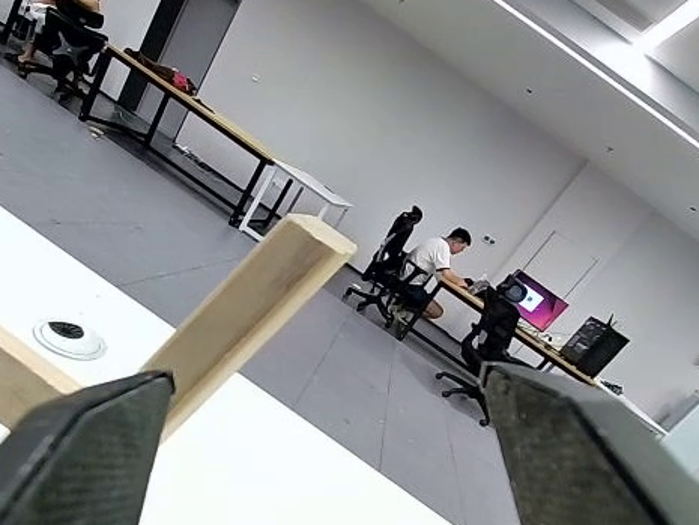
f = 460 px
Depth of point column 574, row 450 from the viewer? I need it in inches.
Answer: about 2.5 inches
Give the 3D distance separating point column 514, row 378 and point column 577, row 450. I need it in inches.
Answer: about 0.9 inches
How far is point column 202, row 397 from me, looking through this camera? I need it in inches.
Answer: about 6.1 inches
